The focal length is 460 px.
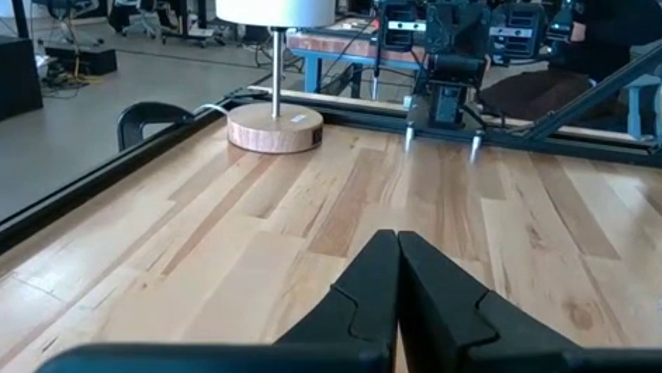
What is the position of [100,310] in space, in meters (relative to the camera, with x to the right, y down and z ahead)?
(-0.165, 0.089, 0.339)

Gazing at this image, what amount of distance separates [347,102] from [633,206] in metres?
0.494

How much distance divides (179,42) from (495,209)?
5328mm

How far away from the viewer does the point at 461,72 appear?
2.263ft

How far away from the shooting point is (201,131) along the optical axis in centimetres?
68.7

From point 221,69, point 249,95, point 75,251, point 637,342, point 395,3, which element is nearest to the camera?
point 637,342

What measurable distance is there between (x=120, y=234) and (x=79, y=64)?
388.8cm

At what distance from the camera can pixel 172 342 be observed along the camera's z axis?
316mm

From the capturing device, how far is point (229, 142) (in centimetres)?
65.4

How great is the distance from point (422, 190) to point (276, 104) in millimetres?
255

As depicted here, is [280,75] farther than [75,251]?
Yes

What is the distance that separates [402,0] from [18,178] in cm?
235.1

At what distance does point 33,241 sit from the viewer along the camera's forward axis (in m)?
0.412

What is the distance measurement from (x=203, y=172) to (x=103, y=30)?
16.246 ft

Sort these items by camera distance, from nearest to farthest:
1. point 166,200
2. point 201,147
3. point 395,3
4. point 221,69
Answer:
point 166,200 < point 395,3 < point 201,147 < point 221,69

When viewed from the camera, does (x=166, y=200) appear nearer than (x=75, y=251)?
No

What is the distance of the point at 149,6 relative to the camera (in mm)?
4390

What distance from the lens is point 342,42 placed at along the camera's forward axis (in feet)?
5.363

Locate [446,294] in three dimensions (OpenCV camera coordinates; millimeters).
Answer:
(19, 17, 72)

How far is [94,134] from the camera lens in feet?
9.244

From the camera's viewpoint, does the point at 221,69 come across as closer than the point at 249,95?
No

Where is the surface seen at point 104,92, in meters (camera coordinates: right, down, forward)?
(-1.727, -0.725, 3.585)

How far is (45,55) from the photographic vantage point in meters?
3.611
